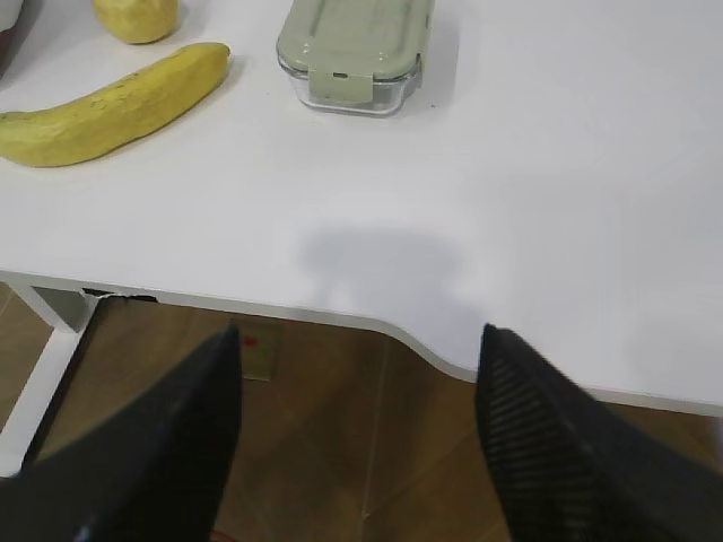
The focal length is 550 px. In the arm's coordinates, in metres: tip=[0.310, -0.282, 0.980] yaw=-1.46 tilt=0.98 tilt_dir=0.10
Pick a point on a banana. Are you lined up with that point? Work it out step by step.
Banana: at (73, 132)
Going straight down, the gripper lands at: (349, 497)
Error right in the picture ≈ -0.187 m
Error up in the picture ≈ 0.233 m
Picture right, in the arm's axes = (cos(yaw), sin(yaw)) = (cos(-1.46), sin(-1.46)) = (0.111, -0.994)
Picture up, in the arm's axes = (-sin(yaw), cos(yaw)) = (0.994, 0.111)
Move = error right * picture right + error up * picture up = -0.187 * (0.111, -0.994) + 0.233 * (0.994, 0.111) = (0.211, 0.212) m
Goal = tip + move = (0.310, -0.282) + (0.211, 0.212) = (0.521, -0.070) m
Distance to move = sqrt(0.211^2 + 0.212^2) = 0.299 m
Lined up (within 0.02 m)? 0.299 >= 0.02, so no
